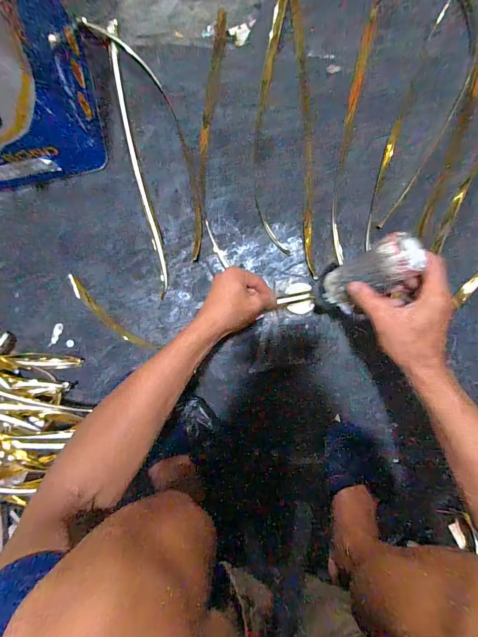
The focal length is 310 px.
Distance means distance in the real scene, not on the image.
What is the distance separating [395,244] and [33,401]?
21.85 inches

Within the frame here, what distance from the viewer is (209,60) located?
534 mm

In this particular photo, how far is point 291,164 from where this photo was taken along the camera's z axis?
0.525 m

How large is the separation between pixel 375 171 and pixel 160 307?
419mm

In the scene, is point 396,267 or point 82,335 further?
point 82,335

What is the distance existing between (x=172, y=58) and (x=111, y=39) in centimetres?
9.9

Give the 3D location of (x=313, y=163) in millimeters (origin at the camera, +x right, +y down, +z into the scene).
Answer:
(124, -259, 520)

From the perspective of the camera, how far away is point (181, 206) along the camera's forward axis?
1.734 feet

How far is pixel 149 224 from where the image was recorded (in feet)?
1.683

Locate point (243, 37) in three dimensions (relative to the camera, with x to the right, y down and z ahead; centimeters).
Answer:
(0.7, -47.8, 53.1)

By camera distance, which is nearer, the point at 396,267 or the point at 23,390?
the point at 396,267

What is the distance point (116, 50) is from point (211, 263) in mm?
381

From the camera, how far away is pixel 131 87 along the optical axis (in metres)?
0.514

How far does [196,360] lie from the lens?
0.369m

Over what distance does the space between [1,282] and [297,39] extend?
2.086 feet

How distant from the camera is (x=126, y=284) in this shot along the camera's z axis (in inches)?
20.56

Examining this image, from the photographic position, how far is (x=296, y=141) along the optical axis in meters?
0.523

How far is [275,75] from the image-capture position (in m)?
0.528

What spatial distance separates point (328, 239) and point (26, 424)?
0.568 m

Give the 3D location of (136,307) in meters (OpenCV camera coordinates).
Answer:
(-0.172, -0.019, 0.522)
